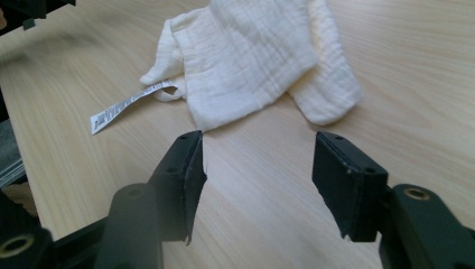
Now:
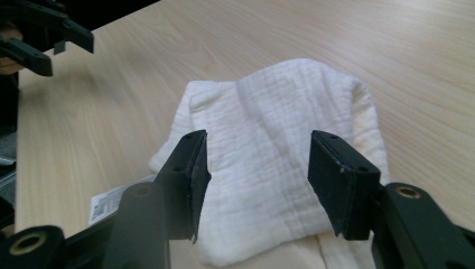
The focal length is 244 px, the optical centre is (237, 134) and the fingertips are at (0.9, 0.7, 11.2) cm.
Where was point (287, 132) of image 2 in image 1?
[257, 23]
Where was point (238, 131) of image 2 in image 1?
[216, 40]
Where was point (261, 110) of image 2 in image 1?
[233, 14]
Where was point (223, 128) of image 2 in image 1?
[203, 40]
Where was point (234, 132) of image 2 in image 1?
[213, 42]
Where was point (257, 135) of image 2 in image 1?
[232, 37]
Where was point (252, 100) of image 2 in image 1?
[224, 9]
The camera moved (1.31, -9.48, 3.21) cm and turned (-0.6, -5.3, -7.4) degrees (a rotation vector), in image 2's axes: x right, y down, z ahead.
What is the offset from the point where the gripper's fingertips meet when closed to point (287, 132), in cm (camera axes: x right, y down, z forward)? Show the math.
Same point in image 1: (257, 23)
Lens distortion: small
Without the rotation = (257, 23) rotated by (0.6, 5.3, 7.4) degrees = (295, 23)
Parallax in y = 23 − 132 = -109 px
Pixels from centre = 23 − 134 = -111 px
Depth = (focal length × move down − pixels from centre × move ahead) / parallax = (244 × (-9.48) − (-111) × 3.21) / (-109) = (-2313.12 − (-356.31)) / (-109) = -1956.81 / (-109) = 18.0 cm
Right of the camera = (x − centre x) × depth / focal length = (287 − 237) × 18.0 / 244 = 3.7 cm
Down from the camera = (y − centre y) × depth / focal length = (132 − 134) × 18.0 / 244 = -0.1 cm
Offset = (right, down, depth) − fingertips = (3.7, -0.1, 18.0) − (0.9, 0.7, 11.2) = (2.8, -0.8, 6.8) cm
Between the fingers? no
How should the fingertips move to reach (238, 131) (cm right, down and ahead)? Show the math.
Same point in image 1: (216, 40)
Lens distortion: small
Without the rotation = (216, 40) rotated by (0.6, 5.3, 7.4) degrees = (251, 37)
Parallax in y = 37 − 131 = -94 px
Pixels from centre = 37 − 134 = -97 px
Depth = (focal length × move down − pixels from centre × move ahead) / parallax = (244 × (-9.48) − (-97) × 3.21) / (-94) = (-2313.12 − (-311.37)) / (-94) = -2001.75 / (-94) = 21.3 cm
Right of the camera = (x − centre x) × depth / focal length = (238 − 237) × 21.3 / 244 = 0.1 cm
Down from the camera = (y − centre y) × depth / focal length = (131 − 134) × 21.3 / 244 = -0.3 cm
Offset = (right, down, depth) − fingertips = (0.1, -0.3, 21.3) − (0.9, 0.7, 11.2) = (-0.8, -1.0, 10.1) cm
Between the fingers? no
